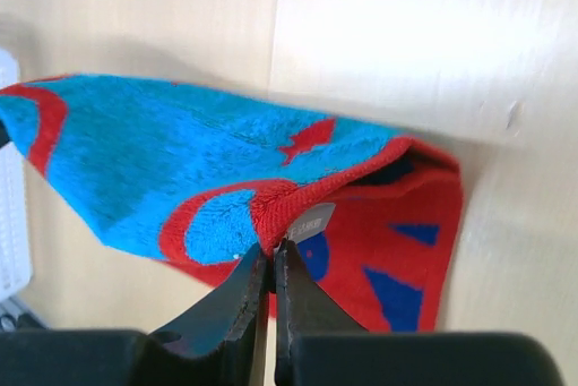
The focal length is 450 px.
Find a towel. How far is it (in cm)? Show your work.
Position in the image: (141, 177)
Opposite edges: (10, 136), (451, 246)
Size in the image = √((451 - 10)² + (246 - 136)²) = 455 px
Actual size ≈ 23.8 cm
Depth = focal length · actual size / size in the image = 450 · 23.8 / 455 = 23.5 cm
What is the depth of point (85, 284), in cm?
47.3
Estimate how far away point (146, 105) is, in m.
0.261
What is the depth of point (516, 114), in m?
0.186
